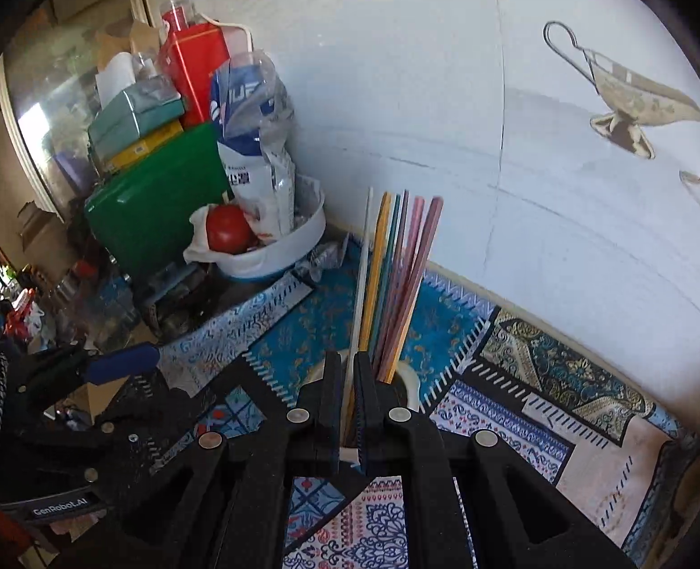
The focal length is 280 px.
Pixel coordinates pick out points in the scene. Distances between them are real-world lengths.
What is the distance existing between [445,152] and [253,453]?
10.60 inches

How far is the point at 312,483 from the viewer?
0.754ft

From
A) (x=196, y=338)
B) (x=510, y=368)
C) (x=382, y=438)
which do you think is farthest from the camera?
(x=196, y=338)

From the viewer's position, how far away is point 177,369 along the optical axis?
34.9cm

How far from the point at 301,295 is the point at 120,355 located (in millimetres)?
293

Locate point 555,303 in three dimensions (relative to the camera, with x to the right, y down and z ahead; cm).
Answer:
(21.5, 1.8, 23.2)

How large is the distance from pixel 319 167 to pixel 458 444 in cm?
39.6

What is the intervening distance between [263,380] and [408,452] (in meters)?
0.293

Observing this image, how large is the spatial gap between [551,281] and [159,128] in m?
0.603

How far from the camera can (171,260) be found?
41.9 cm

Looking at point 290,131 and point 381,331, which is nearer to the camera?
point 381,331

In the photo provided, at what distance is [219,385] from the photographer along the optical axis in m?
0.324

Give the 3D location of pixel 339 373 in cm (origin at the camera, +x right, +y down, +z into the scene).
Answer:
(-0.4, 3.5, 10.5)

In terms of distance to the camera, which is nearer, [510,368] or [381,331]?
[381,331]

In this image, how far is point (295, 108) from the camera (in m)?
0.329

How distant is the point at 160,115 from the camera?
318 millimetres

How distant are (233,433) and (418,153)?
37.5 centimetres

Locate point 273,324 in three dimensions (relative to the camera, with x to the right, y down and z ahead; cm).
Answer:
(-10.8, 5.6, 38.1)

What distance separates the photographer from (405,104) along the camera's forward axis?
0.225 metres

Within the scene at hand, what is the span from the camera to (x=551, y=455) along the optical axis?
195 mm

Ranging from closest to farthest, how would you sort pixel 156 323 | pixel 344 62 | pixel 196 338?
pixel 344 62
pixel 156 323
pixel 196 338

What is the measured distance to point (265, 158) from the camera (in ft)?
0.853

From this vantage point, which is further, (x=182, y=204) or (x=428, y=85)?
(x=182, y=204)
